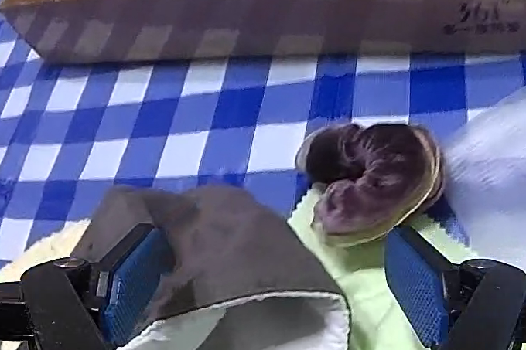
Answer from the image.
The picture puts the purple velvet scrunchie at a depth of 21.6 centimeters.
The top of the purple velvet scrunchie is 3.8 centimeters above the table.
